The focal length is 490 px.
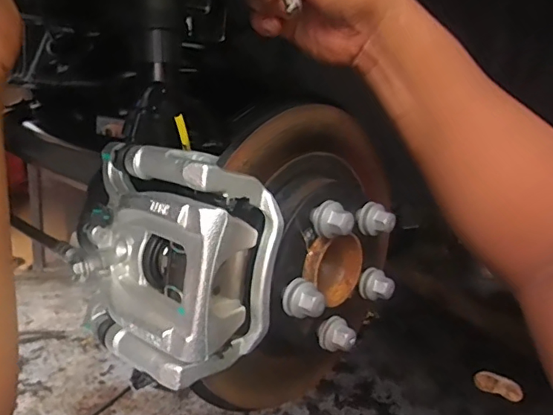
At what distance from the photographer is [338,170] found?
0.438 metres

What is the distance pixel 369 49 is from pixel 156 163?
17.3cm

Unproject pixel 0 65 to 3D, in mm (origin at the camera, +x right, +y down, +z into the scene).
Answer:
(-158, -81, 280)

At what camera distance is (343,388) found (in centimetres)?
277.6

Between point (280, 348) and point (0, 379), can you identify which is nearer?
point (0, 379)

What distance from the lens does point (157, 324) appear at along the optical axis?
0.318 meters

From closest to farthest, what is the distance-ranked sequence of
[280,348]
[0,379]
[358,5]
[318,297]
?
1. [0,379]
2. [358,5]
3. [318,297]
4. [280,348]

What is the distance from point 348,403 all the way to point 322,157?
2.529 metres

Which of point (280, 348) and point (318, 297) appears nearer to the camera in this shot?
point (318, 297)

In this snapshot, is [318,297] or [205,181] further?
[318,297]

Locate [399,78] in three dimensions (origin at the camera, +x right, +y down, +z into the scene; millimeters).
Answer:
(90, -94, 359)

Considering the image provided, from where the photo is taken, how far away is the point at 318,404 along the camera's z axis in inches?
100.54

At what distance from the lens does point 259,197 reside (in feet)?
1.124

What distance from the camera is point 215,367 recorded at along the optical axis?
1.112ft

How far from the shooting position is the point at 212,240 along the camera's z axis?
29.8 cm

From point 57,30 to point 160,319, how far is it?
1.458 ft

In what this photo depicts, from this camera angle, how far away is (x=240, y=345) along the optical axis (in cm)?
35.4

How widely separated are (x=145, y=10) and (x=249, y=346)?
0.344 metres

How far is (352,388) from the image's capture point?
9.106 ft

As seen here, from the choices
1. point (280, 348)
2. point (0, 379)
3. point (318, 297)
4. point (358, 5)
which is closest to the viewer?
point (0, 379)

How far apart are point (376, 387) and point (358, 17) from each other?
2721 mm

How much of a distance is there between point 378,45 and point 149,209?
19.7cm

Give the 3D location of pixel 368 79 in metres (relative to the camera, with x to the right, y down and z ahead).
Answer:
(0.069, -0.097, 0.371)
